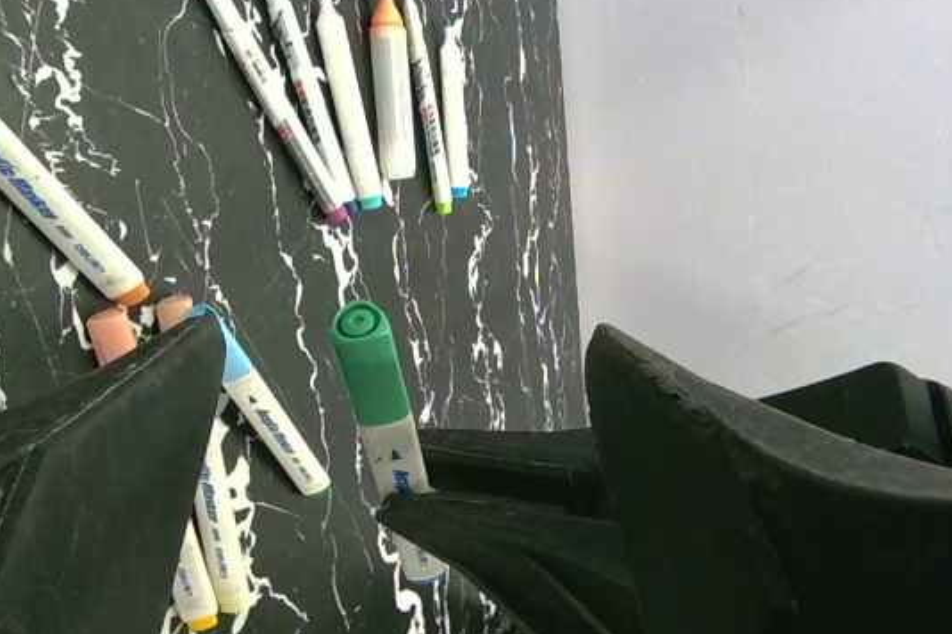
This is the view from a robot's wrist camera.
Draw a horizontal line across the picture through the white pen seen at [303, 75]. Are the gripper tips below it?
Yes.
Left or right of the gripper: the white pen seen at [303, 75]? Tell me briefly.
My answer: left.
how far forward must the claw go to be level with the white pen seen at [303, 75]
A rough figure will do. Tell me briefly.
Something like 17 centimetres.
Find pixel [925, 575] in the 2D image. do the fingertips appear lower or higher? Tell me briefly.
In the 2D image, the fingertips appear higher than pixel [925, 575].
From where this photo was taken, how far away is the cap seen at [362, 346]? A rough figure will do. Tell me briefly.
14 centimetres from the camera.
